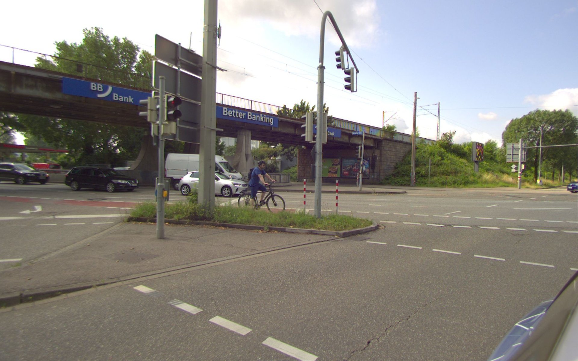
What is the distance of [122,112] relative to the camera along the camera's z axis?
622cm

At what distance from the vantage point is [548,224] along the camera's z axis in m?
9.12

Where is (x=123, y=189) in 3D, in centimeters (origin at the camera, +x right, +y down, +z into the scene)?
(-1006, 74, 1866)

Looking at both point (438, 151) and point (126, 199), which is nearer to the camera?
point (126, 199)

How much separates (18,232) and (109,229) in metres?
2.09

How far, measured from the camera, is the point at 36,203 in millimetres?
13216

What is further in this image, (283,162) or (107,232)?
(283,162)

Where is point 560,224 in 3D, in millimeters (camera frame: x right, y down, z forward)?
(8361, 1398, 9074)

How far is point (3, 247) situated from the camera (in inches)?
236

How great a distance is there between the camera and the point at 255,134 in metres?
32.0

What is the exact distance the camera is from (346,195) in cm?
1940

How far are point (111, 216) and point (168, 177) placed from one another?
1189cm

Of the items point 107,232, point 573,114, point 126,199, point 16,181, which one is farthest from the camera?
point 573,114

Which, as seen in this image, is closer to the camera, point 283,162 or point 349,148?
point 349,148

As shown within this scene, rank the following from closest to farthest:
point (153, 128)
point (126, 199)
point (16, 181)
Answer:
point (153, 128)
point (126, 199)
point (16, 181)

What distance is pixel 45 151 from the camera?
70.8 meters

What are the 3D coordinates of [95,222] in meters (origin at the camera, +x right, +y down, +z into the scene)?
(-5.57, 1.28, 8.77)

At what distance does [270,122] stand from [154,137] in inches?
774

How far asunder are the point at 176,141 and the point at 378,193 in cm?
1585

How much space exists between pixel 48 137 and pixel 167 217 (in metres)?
73.2

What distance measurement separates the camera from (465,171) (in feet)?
139

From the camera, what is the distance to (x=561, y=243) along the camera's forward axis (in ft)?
21.8

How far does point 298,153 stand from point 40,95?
30.0 metres
